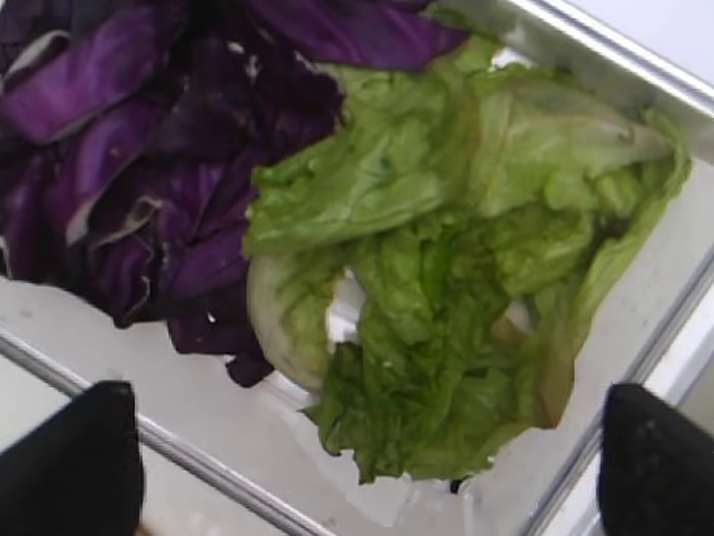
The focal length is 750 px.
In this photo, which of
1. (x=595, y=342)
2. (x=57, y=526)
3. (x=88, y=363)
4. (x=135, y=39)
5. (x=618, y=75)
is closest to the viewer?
(x=57, y=526)

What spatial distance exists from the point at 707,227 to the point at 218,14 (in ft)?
0.469

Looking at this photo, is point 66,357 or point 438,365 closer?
point 438,365

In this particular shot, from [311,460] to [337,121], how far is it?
0.341 feet

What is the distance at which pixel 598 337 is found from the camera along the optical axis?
0.215 m

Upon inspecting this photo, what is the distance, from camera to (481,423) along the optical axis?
20.1 centimetres

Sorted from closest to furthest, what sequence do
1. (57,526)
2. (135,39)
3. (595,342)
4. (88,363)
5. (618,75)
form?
(57,526) → (618,75) → (135,39) → (595,342) → (88,363)

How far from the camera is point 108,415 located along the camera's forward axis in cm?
10.6

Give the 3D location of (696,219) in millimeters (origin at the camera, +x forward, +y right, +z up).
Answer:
(205, 94, 13)

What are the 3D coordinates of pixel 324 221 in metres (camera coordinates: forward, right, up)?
(0.172, -0.008, 0.011)

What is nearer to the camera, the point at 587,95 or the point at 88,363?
the point at 587,95

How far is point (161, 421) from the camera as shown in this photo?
23.8 centimetres

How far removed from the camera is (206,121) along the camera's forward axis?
0.196 metres

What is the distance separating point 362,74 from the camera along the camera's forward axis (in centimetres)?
20.2

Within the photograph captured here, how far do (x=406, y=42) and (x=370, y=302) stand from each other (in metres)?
0.071

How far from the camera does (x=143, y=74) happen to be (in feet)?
0.645

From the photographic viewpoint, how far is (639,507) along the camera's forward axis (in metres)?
0.105

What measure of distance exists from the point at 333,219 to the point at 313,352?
0.058m

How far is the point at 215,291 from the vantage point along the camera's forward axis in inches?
8.59

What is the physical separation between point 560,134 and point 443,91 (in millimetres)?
31

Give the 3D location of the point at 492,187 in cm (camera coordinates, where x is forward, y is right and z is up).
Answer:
(18.5, 3.4, 2.0)

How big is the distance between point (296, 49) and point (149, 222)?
0.066 m
